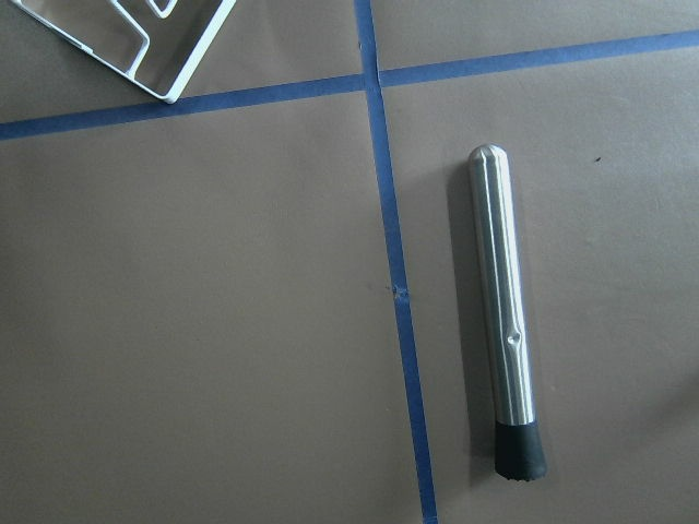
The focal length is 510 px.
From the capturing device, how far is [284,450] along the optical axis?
33.3 centimetres

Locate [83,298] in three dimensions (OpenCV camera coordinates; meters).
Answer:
(-0.167, 0.021, 0.317)

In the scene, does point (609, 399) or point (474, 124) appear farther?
point (609, 399)

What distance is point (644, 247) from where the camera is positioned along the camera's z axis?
330mm

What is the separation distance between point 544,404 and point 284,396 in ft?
0.56

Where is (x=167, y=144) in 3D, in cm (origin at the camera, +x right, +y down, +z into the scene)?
(-11.1, -7.4, 31.0)

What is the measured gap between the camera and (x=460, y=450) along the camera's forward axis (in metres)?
0.34

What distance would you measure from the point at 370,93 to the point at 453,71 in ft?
0.17

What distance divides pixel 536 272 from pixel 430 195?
85mm

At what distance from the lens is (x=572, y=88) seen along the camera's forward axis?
0.32 metres

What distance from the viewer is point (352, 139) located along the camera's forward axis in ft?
1.03

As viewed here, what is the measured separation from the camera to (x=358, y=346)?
1.076 ft

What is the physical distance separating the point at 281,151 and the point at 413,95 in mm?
89

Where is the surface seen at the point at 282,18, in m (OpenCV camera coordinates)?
(-0.041, -0.149, 0.306)

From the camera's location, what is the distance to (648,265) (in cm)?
33.1

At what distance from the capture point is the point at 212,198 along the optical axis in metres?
0.32

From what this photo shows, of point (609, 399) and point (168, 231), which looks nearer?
point (168, 231)

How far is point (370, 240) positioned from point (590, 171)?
146mm

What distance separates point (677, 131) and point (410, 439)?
0.862ft

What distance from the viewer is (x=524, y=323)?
317 mm
